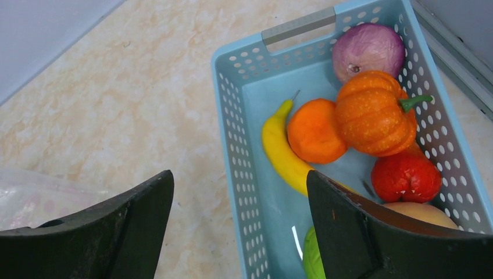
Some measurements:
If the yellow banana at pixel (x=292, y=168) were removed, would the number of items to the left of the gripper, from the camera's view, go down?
No
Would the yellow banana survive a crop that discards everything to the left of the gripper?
Yes
